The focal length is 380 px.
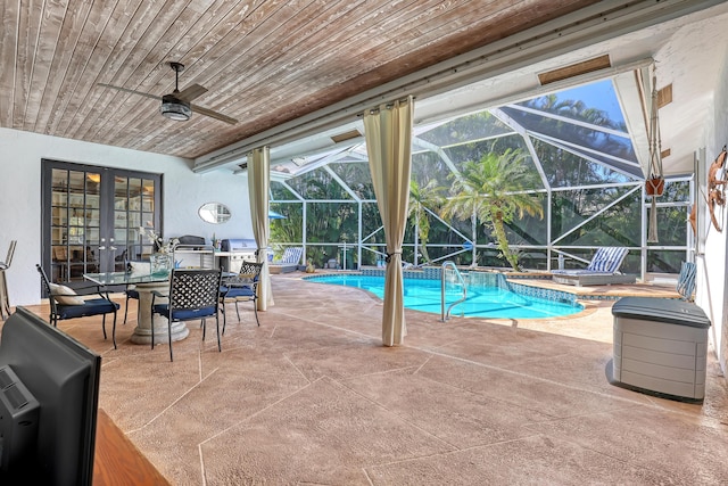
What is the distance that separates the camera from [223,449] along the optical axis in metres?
2.09

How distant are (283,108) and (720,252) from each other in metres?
4.95

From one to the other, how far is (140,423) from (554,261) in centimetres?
985

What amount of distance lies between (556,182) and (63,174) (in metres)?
10.8

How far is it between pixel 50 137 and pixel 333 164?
7411mm

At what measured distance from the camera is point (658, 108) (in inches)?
169

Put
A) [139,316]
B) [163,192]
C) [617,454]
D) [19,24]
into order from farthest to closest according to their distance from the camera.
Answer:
[163,192] → [139,316] → [19,24] → [617,454]

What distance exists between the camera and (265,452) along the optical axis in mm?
2064

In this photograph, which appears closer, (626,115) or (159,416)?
(159,416)

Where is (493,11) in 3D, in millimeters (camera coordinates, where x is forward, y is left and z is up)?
(2799, -947, 1693)

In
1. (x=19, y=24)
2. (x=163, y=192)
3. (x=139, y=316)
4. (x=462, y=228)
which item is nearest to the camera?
(x=19, y=24)

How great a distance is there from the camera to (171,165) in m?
7.93

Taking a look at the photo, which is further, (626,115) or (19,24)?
(626,115)

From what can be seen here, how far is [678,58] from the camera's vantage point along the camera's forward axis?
10.6 feet

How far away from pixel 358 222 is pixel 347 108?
329 inches

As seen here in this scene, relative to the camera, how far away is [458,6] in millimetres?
2732

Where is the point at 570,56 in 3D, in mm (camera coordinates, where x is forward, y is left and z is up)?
(3047, -1648, 1489)

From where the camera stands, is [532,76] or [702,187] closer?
[532,76]

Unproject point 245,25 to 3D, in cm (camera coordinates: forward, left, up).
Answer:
(302, 94, 172)

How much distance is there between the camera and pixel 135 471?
0.79m

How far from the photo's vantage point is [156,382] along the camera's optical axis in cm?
303

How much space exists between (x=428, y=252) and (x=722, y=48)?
30.5ft

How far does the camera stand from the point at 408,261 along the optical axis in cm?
1240
